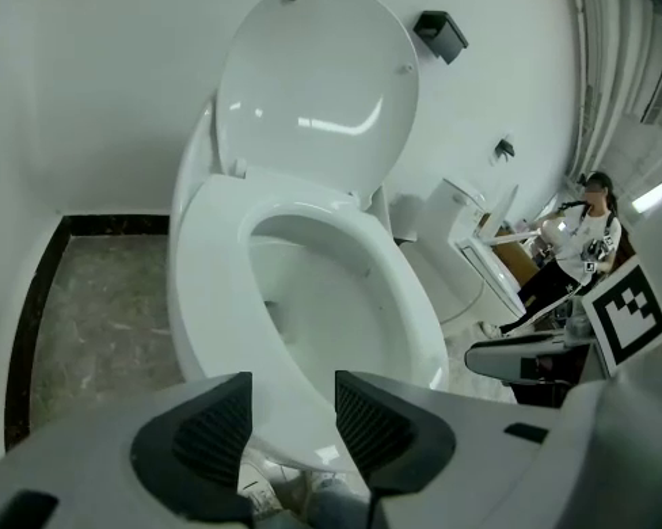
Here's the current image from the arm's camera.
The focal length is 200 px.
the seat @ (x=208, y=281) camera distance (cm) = 16
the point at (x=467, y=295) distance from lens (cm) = 88
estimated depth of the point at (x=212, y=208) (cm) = 21
